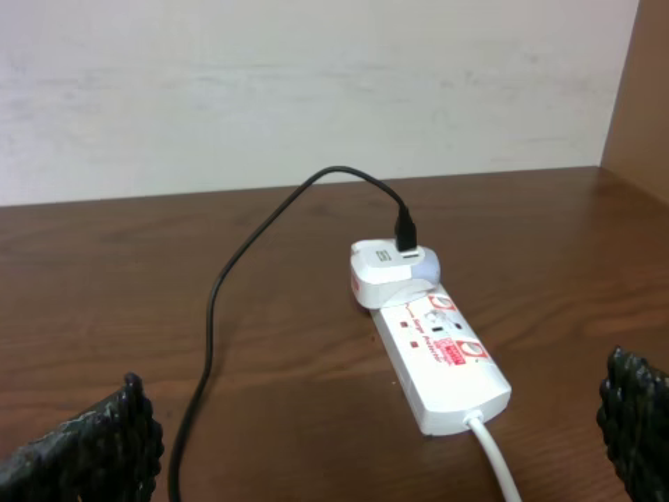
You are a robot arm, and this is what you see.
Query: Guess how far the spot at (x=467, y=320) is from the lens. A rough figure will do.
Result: approximately 0.38 m
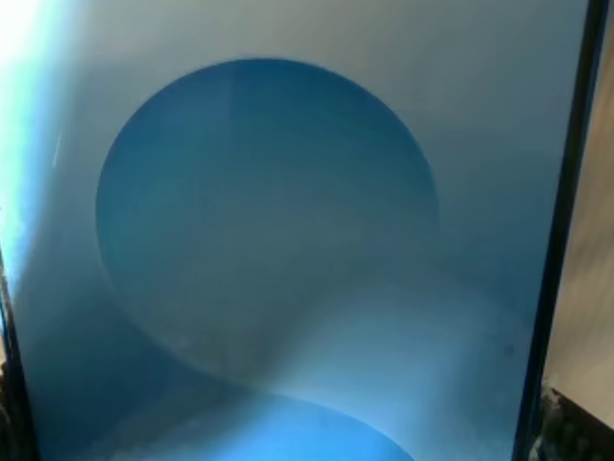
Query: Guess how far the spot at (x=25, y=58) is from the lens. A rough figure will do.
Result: approximately 0.07 m
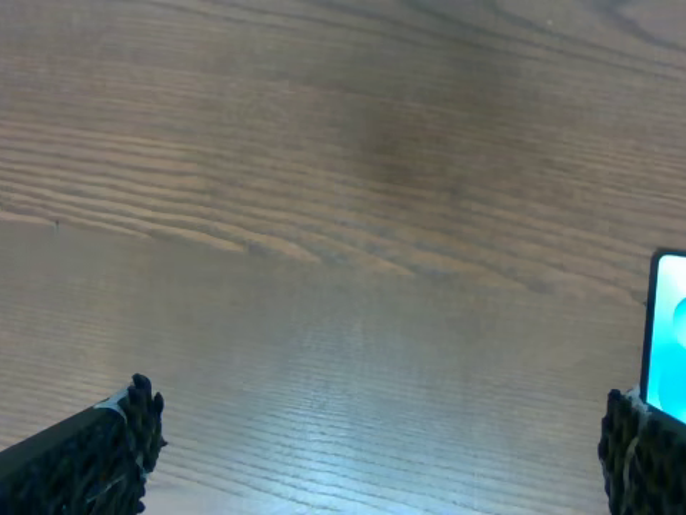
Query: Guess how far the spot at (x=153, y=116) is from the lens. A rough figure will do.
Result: approximately 0.39 m
